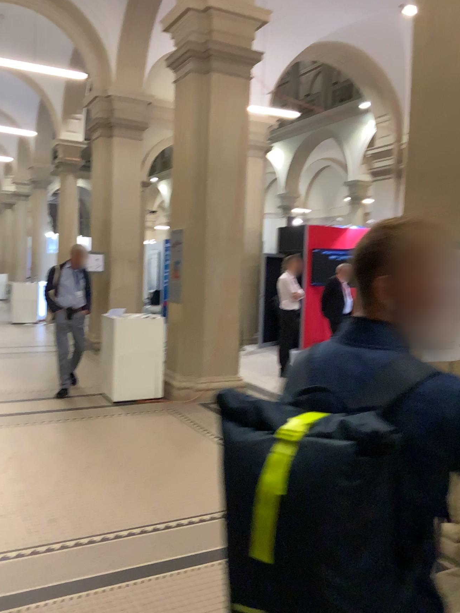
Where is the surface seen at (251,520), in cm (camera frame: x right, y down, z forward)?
(4, 39, 103)

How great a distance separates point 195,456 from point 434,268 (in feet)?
13.1

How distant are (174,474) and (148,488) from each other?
12.5 inches

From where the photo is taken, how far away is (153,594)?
2.82 meters

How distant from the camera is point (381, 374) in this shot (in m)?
1.10

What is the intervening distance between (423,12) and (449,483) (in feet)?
10.5

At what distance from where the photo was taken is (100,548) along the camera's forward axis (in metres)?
3.24

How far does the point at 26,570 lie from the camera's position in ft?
9.85

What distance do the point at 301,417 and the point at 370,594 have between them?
31 centimetres

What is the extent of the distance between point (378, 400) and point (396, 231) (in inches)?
13.8

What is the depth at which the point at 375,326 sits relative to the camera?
118cm

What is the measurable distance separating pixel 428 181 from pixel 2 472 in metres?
3.67

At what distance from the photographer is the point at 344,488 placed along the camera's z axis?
0.95m

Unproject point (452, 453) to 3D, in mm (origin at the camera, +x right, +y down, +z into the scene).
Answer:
(435, 288, 1106)

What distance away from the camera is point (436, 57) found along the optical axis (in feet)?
11.0

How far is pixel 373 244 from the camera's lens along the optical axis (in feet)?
3.86

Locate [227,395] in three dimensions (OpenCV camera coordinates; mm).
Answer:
(-5, 186, 1177)

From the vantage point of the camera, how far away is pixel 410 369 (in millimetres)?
1096
